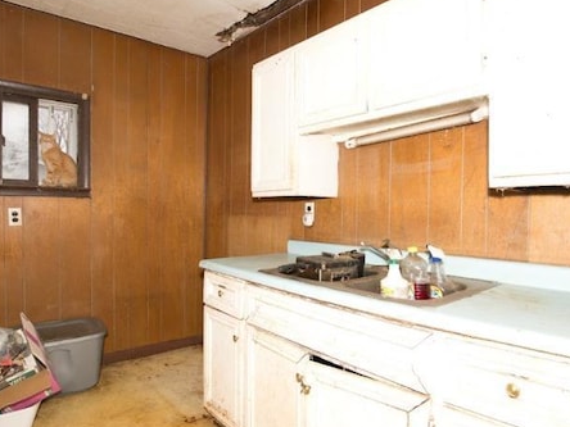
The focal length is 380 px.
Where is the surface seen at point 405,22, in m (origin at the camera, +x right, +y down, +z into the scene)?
(0.49, -0.78, 1.53)

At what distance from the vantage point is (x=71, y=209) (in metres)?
2.76

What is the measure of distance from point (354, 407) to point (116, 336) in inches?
90.0

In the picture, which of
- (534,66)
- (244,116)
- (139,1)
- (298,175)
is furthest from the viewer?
(244,116)

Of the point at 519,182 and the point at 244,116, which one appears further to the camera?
the point at 244,116

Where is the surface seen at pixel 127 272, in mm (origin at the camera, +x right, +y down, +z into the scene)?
(-1247, 470, 3005)

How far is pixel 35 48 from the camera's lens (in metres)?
2.61

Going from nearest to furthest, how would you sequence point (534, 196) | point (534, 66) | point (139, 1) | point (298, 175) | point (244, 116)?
point (534, 66) → point (534, 196) → point (298, 175) → point (139, 1) → point (244, 116)

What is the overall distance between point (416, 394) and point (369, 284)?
1.82 ft

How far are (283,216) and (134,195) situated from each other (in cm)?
128

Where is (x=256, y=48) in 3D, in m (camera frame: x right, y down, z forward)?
(-0.22, -1.26, 2.85)

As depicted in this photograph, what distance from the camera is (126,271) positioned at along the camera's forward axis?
3.00m

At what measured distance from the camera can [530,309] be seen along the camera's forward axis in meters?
1.11

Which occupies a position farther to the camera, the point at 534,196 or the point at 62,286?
the point at 62,286

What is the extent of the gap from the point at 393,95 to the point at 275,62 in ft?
2.86

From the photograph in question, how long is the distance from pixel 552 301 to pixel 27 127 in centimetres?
311

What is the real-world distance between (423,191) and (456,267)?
1.27 ft

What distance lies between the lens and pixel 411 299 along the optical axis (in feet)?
4.22

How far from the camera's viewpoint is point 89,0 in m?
2.49

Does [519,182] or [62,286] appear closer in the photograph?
[519,182]

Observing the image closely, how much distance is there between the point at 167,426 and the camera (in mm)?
2097

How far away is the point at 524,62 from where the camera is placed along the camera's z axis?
121cm

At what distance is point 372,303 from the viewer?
124 centimetres
